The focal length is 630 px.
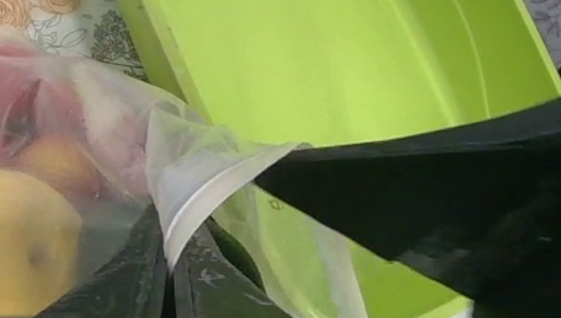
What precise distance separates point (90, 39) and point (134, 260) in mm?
307

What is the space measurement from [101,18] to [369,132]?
0.694 ft

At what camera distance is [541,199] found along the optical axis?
0.179m

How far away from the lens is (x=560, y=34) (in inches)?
24.79

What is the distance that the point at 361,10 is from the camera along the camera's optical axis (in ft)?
1.656

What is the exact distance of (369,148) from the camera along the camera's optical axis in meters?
0.186

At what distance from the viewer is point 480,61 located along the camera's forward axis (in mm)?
503

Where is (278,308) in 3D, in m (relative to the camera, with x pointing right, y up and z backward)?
(-0.001, -0.020, -0.087)

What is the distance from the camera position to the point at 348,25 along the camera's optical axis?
0.493 metres

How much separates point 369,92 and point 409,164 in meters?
0.312

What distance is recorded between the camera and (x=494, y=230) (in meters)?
0.188

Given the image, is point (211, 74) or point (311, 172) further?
point (211, 74)

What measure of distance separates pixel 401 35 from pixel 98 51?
25.3 cm

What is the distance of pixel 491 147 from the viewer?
6.81 inches

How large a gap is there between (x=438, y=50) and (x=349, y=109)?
4.01 inches

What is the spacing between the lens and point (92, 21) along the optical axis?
38.5cm

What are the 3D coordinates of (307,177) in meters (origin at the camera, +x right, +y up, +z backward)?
(0.007, -0.006, -0.191)

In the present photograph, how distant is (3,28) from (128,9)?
7.9 centimetres

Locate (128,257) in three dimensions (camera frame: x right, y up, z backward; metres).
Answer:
(-0.026, -0.017, -0.105)
